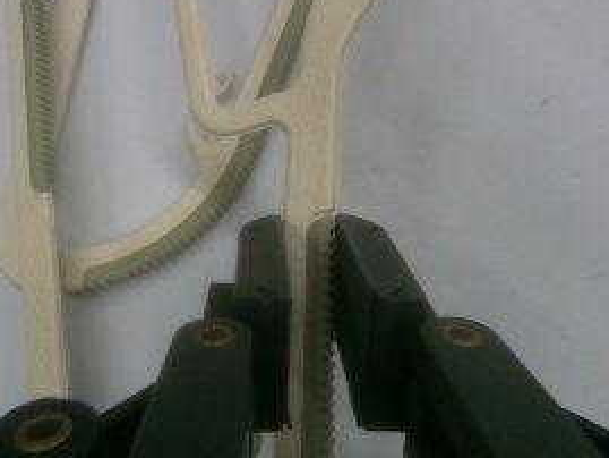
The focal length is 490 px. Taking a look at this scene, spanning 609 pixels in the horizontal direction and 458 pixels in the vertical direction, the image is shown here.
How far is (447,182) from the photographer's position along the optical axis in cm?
14.8

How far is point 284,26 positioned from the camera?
15.4 centimetres

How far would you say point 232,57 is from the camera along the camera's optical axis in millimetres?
153

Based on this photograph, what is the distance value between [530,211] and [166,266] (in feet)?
0.348

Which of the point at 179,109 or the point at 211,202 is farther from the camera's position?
the point at 179,109

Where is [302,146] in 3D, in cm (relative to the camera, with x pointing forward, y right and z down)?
(9.4, -0.1, -1.6)

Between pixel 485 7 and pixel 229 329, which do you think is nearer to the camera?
pixel 229 329

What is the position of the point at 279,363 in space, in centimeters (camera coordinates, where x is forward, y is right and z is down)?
(7.3, -0.4, 2.0)

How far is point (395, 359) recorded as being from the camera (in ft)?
0.243

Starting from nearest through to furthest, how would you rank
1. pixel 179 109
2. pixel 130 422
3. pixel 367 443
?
pixel 130 422
pixel 367 443
pixel 179 109

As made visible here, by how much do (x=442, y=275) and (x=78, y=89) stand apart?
124mm

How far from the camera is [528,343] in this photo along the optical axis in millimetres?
140

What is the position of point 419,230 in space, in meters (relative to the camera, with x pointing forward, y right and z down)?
(0.145, 0.033, 0.000)

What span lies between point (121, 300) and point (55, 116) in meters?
0.061

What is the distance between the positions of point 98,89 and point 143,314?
0.072m

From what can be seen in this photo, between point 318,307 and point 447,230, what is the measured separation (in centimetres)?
6.9

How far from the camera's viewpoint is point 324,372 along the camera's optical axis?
8.8cm

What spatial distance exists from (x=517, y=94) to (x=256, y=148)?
0.083 meters

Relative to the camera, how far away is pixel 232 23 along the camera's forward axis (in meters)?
0.156

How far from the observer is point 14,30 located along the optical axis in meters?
0.150

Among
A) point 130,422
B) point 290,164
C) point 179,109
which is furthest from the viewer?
point 179,109

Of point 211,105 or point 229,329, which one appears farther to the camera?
point 211,105

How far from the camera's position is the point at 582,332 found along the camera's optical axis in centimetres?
14.1
